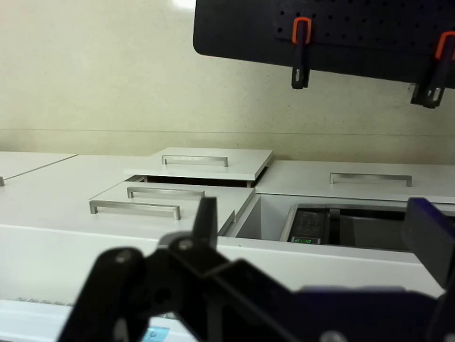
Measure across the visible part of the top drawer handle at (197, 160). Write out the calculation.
True size ~ 23.4 cm
Opposite edges: (161, 159), (227, 161)
Apparent size = sqrt((227 - 161)**2 + (161 - 159)**2) = 66 px
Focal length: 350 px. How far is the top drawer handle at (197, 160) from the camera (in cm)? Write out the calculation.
Distance from the camera = focal length * true size / apparent size = 350 * 23.4 / 66 = 124.1 cm
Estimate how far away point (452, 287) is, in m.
0.089
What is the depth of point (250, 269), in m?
0.096
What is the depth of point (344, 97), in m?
1.437
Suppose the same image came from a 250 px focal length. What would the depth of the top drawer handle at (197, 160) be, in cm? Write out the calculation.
Distance from the camera = focal length * true size / apparent size = 250 * 23.4 / 66 = 88.6 cm
